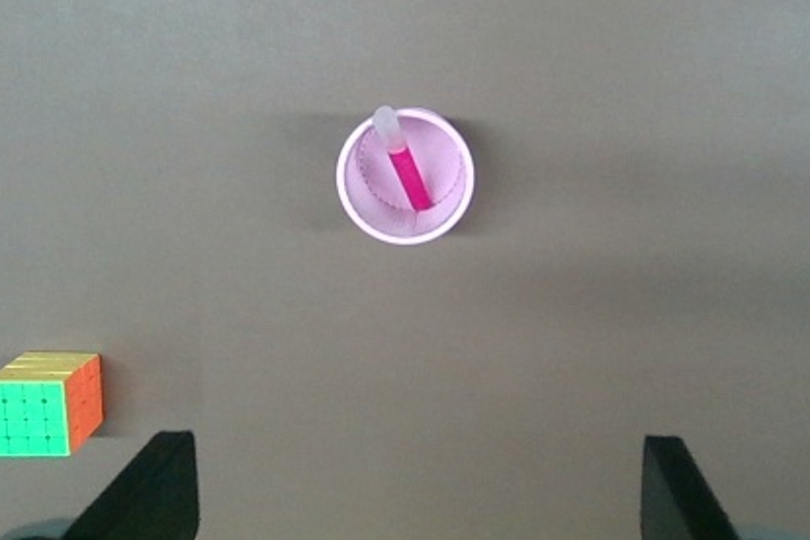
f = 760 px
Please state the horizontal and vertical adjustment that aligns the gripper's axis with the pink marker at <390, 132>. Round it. Shift 4 centimetres left and 7 centimetres up.
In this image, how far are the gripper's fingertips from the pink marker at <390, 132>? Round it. My estimate: 34 centimetres.
